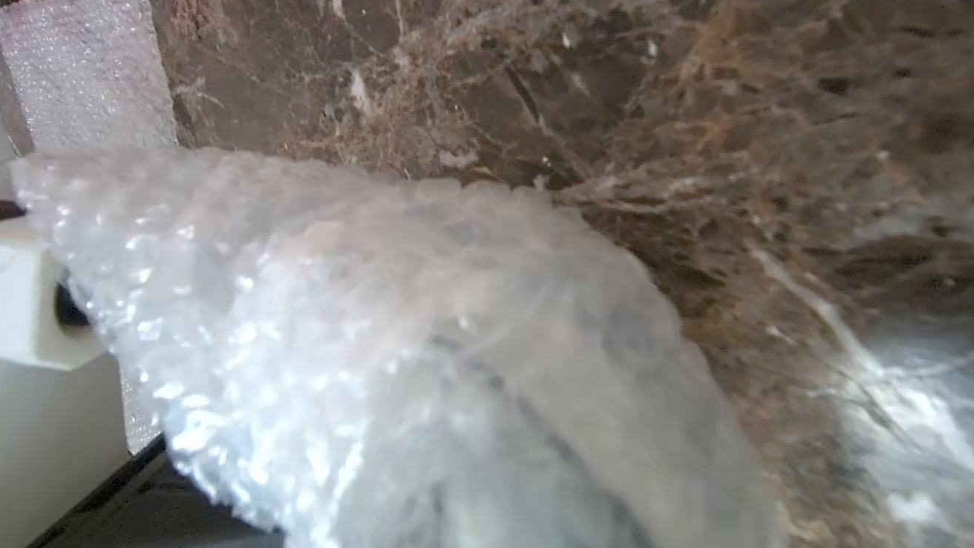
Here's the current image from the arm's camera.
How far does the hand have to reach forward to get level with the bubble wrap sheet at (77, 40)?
24.9 centimeters
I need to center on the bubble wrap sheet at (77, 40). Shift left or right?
left
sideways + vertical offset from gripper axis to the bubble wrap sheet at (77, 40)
25.9 centimeters to the left, 4.5 centimeters up
